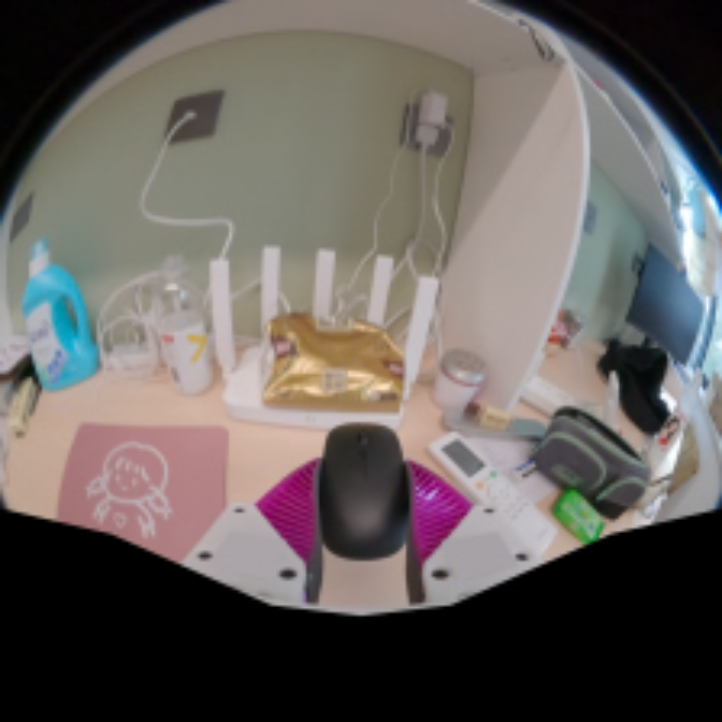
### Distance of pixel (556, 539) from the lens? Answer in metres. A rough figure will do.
0.21

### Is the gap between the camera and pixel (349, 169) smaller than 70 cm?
yes

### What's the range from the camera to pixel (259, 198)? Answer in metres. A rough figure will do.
0.35

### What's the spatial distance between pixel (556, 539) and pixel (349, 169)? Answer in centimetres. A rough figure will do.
58

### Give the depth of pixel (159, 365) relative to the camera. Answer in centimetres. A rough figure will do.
36

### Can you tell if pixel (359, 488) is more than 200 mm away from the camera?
no

